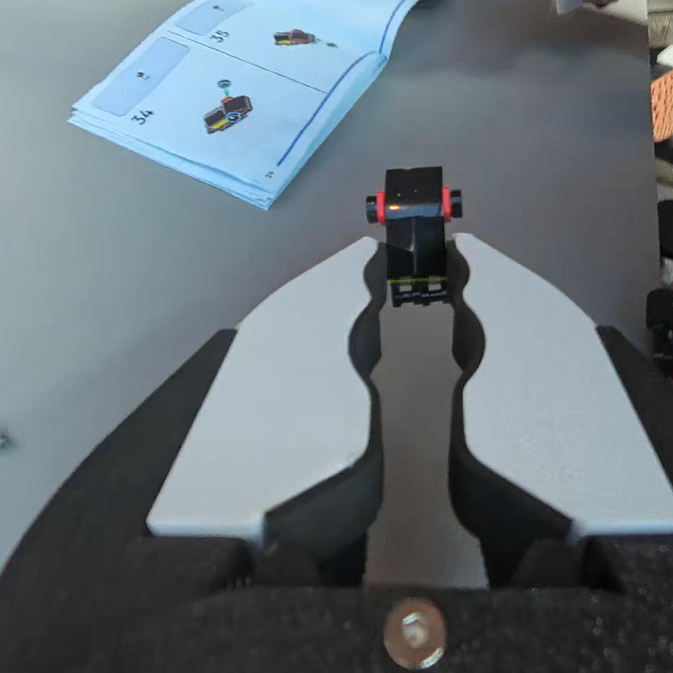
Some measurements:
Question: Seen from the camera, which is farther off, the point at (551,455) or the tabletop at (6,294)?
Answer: the tabletop at (6,294)

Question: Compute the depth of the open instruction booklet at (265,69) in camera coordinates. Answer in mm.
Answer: 256 mm

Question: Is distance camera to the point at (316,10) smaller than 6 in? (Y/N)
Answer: N

